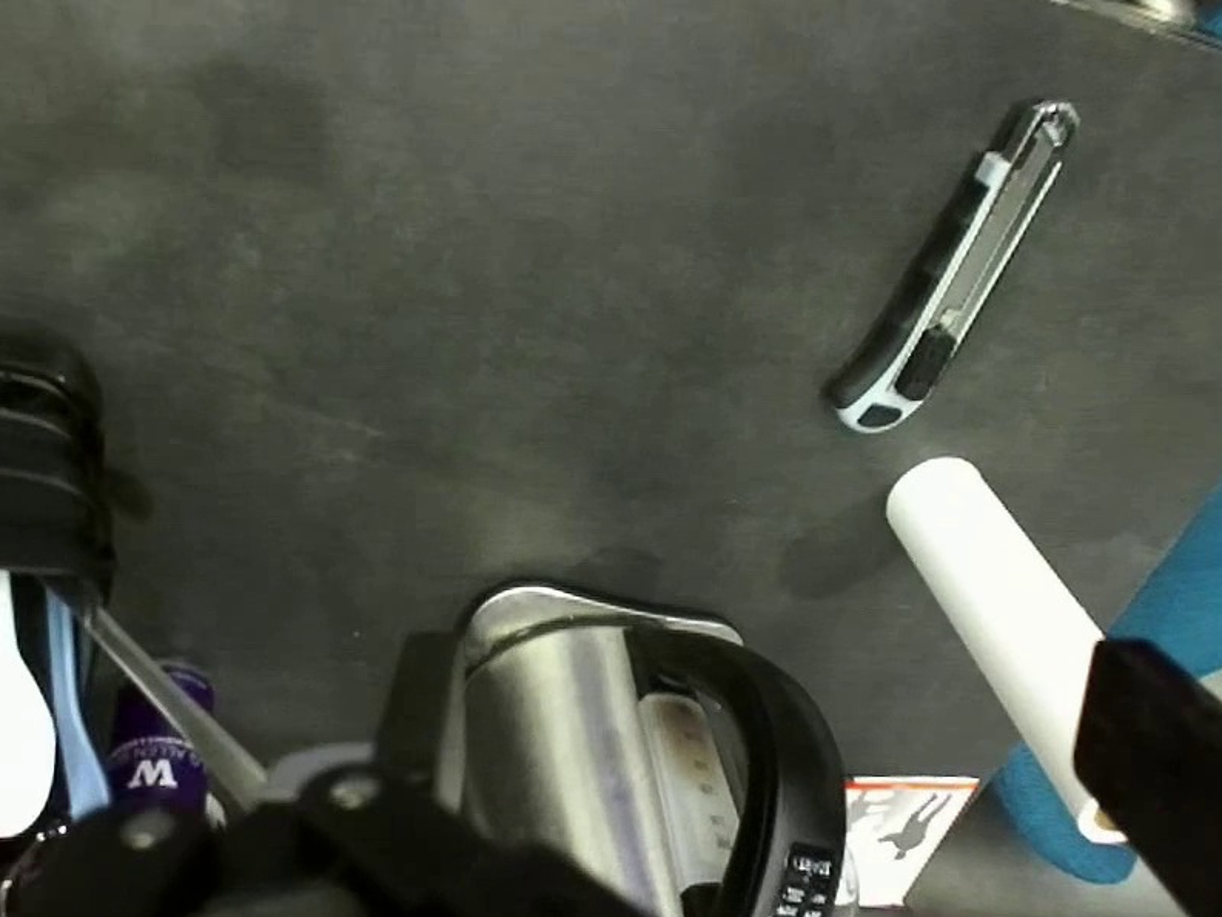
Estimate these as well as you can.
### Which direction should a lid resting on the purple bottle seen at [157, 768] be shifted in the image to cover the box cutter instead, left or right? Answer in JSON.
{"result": "right"}

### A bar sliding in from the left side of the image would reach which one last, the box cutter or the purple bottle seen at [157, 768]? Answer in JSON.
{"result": "the box cutter"}

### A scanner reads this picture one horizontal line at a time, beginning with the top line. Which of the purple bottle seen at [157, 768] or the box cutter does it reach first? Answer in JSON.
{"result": "the box cutter"}

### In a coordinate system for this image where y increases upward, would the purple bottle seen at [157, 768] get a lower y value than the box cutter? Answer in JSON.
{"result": "yes"}

